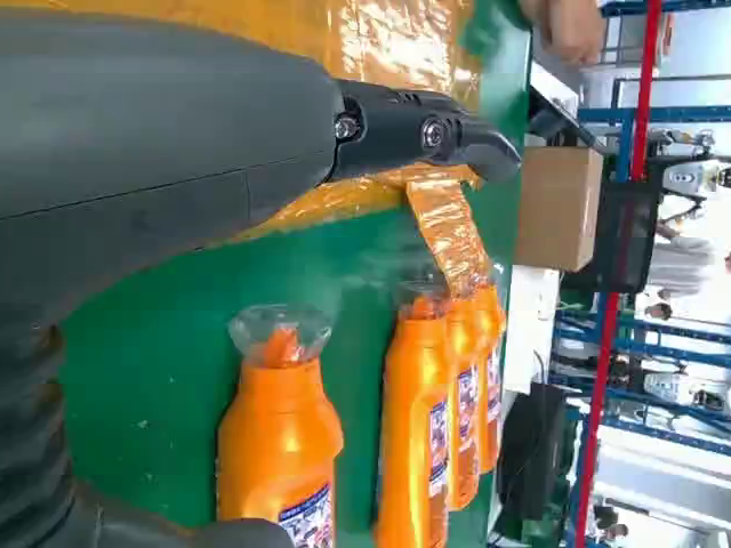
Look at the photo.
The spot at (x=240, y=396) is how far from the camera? 13.2 inches
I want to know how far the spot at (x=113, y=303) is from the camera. 10.5 inches
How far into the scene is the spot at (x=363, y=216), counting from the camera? 18.4 inches
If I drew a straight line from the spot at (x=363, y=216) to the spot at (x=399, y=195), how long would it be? 2.6 inches
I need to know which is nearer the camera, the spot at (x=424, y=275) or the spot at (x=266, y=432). The spot at (x=266, y=432)
